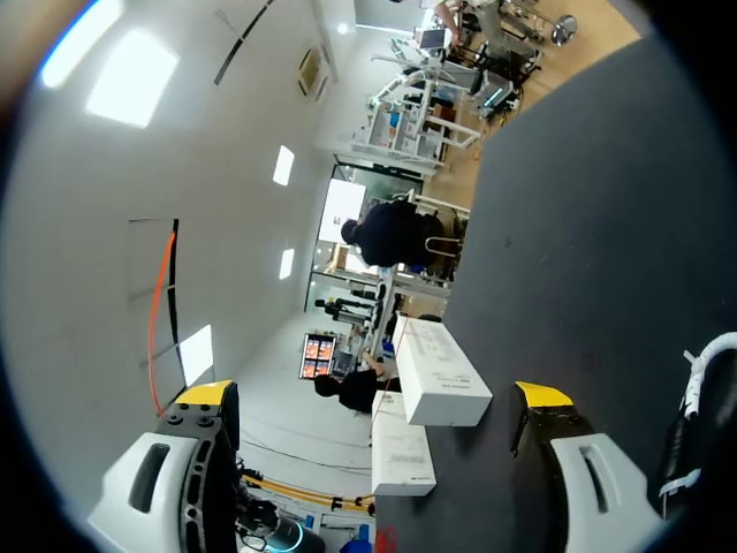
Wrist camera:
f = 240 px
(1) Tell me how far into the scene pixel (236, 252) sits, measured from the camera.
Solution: 2.759 m from the camera.
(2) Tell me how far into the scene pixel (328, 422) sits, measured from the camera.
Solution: 2.868 m from the camera.
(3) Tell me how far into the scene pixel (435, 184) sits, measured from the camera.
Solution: 4.239 m from the camera.
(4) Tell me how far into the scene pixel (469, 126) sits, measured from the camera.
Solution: 2.698 m from the camera.
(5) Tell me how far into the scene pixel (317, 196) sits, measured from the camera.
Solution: 5.297 m from the camera.
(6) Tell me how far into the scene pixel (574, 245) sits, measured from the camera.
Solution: 0.198 m from the camera.
